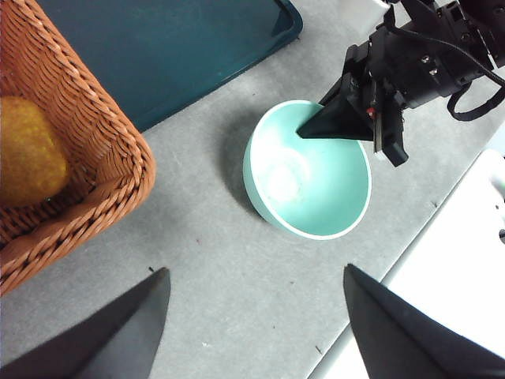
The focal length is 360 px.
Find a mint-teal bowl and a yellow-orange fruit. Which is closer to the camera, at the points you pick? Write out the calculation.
Mint-teal bowl: at (316, 178), depth ~ 36.4 cm
Yellow-orange fruit: at (28, 154), depth ~ 22.1 cm
Compare the depths: 22.1 < 36.4
Closer: yellow-orange fruit
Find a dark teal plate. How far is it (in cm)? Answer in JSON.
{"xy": [174, 47], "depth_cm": 34.3}
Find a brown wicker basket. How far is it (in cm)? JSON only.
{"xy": [103, 174], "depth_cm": 26.2}
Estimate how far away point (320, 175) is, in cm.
36.3
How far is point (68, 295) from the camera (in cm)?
25.6
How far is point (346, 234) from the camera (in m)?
0.361
